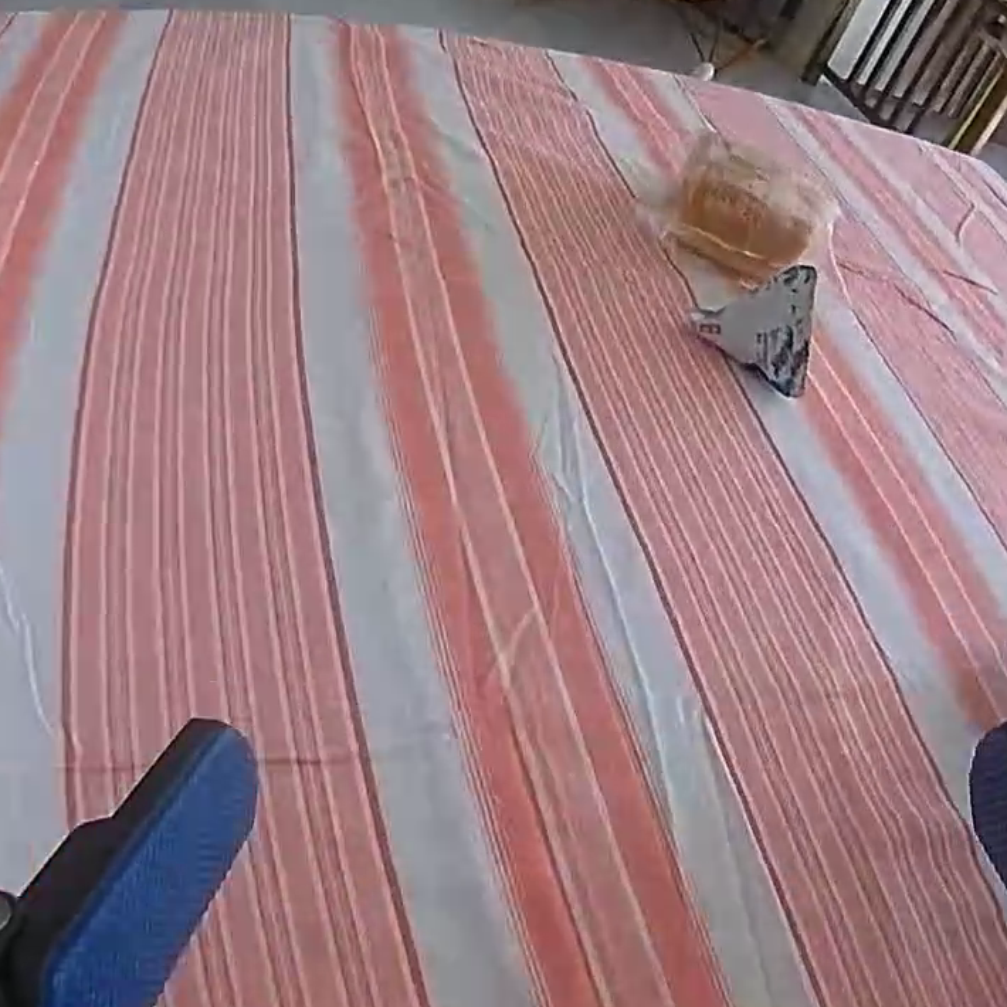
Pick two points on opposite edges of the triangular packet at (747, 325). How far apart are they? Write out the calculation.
True span ≈ 5.4 cm
Edge pixels: (695, 320), (812, 332)
Span in pixels = sqrt((812 - 695)^2 + (332 - 320)^2) = 118 px
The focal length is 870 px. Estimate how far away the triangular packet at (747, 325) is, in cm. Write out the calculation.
Distance from the camera = focal length * true span / span in pixels = 870 * 5.4 / 118 = 39.8 cm
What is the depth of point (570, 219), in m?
0.44
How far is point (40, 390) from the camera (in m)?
0.26
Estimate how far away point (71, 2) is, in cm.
146.9
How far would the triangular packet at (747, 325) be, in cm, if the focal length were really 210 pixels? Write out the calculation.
Distance from the camera = focal length * true span / span in pixels = 210 * 5.4 / 118 = 9.6 cm
